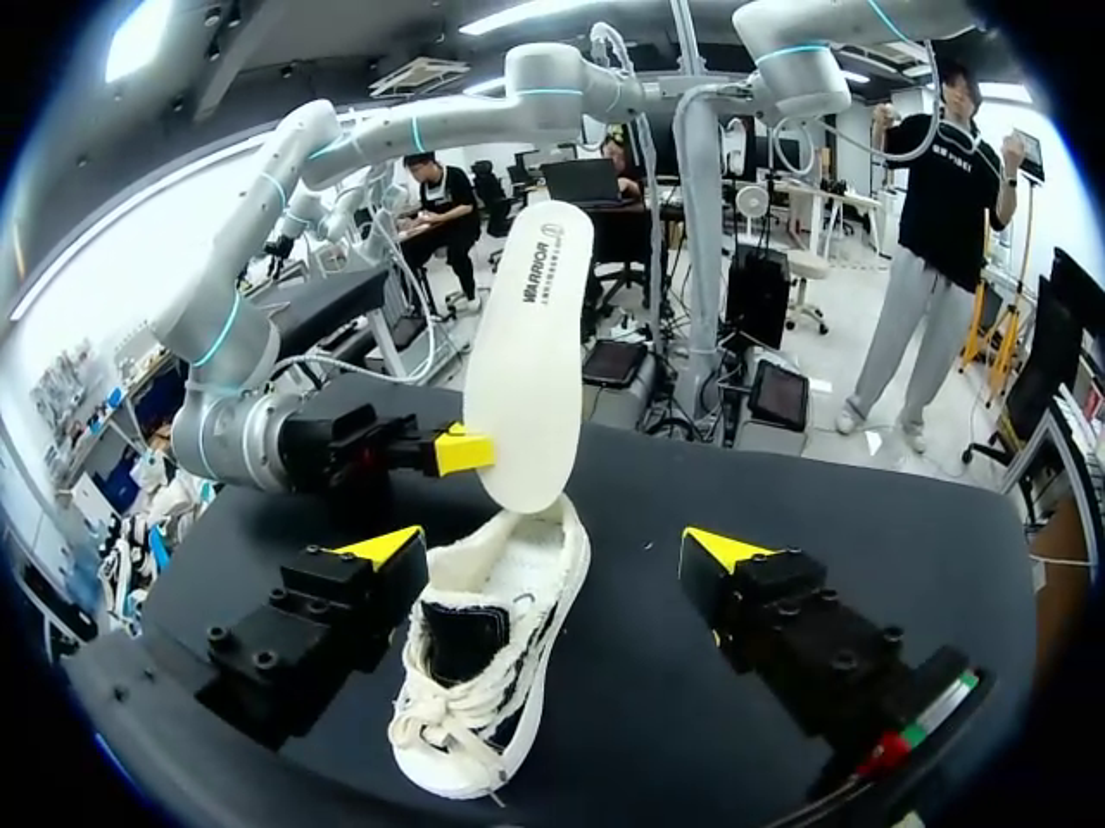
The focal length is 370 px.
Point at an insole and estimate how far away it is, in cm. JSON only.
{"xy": [530, 354], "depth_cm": 24.2}
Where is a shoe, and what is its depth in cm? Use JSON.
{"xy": [486, 675], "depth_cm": 15.1}
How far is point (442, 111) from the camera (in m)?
0.421
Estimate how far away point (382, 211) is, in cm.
145.5
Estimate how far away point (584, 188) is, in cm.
146.2
